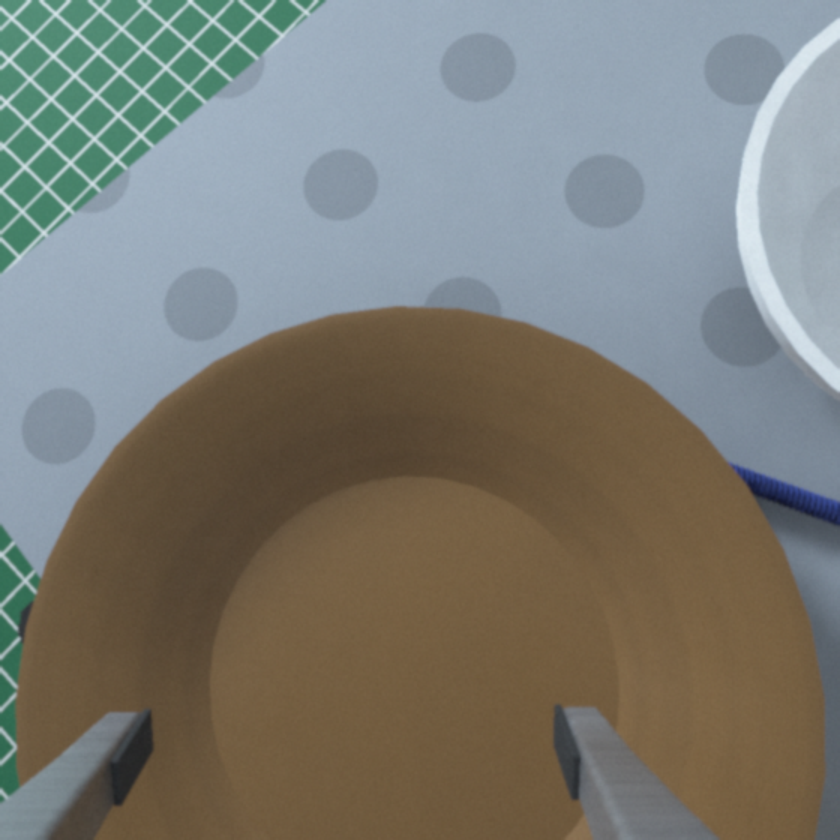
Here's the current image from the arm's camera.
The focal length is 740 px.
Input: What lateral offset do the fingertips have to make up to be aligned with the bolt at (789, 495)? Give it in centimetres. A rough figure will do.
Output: right by 9 cm
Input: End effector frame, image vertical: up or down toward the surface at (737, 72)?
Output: up
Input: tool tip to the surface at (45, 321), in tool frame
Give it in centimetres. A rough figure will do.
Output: left by 8 cm; up by 7 cm; forward by 6 cm
